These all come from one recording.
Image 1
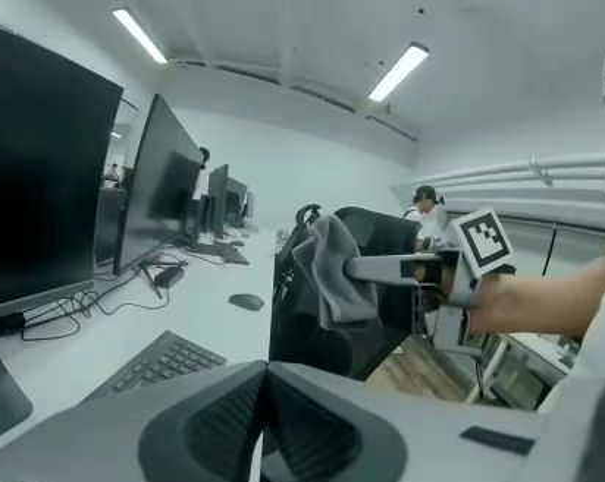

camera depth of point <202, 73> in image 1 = 332.5 cm.
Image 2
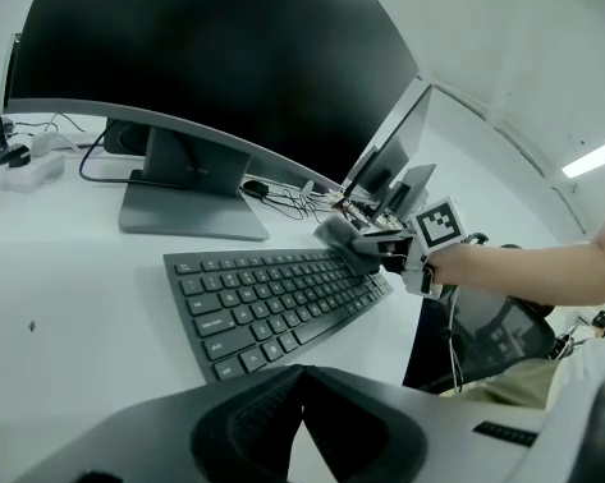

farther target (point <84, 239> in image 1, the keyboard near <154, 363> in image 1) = The keyboard near <154, 363> in image 1.
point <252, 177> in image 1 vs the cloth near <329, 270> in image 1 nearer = The cloth near <329, 270> in image 1.
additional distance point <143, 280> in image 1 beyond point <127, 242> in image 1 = 19.1 cm.
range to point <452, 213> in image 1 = 310.3 cm.
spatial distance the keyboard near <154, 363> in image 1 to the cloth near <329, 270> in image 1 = 30.0 cm.
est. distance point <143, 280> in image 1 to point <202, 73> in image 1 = 448.2 cm.
